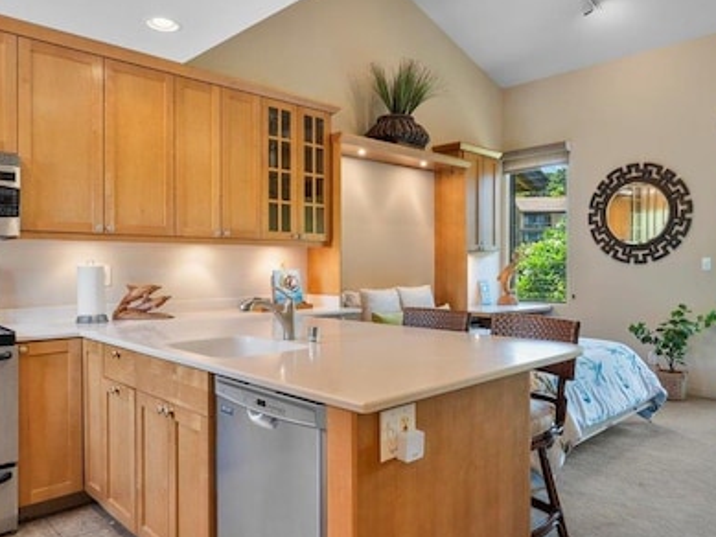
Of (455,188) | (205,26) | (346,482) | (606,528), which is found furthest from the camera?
(455,188)

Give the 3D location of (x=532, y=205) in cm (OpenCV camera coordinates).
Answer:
(209, -76, 637)

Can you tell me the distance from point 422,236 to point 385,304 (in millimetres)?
1348

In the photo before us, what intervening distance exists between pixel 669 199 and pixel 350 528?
5064 millimetres

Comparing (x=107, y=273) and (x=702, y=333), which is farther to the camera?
(x=702, y=333)

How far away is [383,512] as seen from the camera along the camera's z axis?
1.36 meters

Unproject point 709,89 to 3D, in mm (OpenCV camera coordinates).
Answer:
(3278, -1670, 4876)

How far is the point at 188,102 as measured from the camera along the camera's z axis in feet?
11.4

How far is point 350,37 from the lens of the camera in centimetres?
504

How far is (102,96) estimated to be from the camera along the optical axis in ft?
10.3

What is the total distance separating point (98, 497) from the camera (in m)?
2.67

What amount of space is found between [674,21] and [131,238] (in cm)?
500

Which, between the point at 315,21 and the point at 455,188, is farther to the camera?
the point at 455,188

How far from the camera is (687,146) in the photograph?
5.01 metres

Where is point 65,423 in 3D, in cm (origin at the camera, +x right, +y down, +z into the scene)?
(-144, 77, 278)

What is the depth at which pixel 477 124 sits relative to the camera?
6277mm

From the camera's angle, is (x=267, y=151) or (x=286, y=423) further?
(x=267, y=151)

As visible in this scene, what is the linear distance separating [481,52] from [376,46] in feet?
4.88

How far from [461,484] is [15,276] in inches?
110

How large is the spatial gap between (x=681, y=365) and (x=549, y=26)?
3.56 m

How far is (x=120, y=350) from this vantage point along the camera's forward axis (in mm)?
2446

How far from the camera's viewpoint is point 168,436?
2.05 metres

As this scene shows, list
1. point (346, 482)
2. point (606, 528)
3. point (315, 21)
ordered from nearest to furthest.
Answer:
point (346, 482), point (606, 528), point (315, 21)
